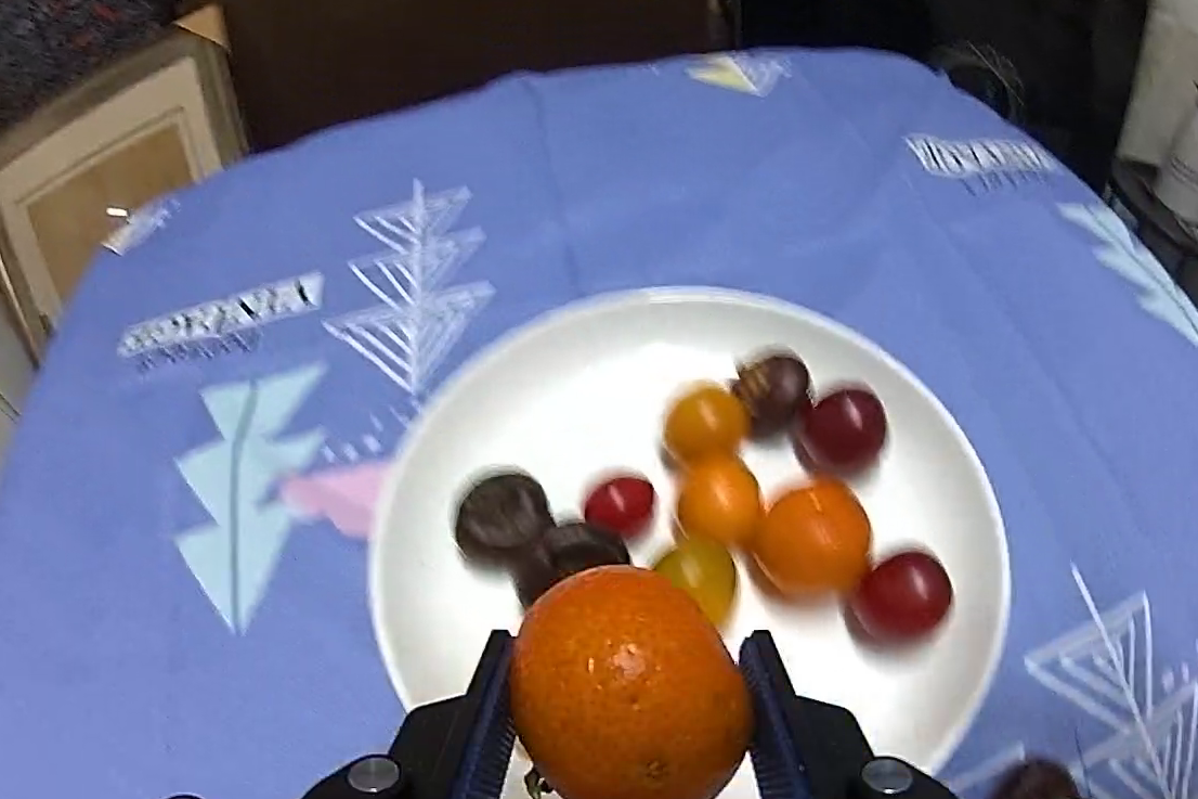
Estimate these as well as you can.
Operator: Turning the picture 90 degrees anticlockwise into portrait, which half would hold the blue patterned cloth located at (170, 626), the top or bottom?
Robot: Bottom.
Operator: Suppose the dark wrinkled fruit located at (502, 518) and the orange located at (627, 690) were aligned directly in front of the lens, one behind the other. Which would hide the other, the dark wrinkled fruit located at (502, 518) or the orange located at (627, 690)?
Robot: The orange.
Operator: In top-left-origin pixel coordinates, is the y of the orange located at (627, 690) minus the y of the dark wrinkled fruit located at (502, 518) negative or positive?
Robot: Positive.
